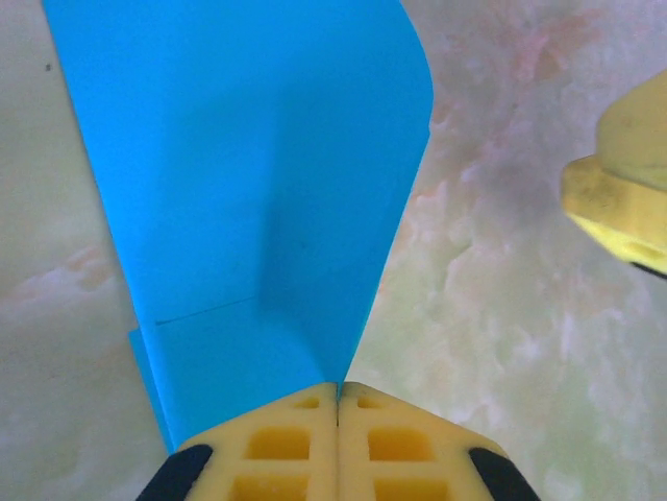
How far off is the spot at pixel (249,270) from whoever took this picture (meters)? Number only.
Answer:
0.111
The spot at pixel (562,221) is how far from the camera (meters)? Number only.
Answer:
0.210
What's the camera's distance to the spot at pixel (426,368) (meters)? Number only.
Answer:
0.143
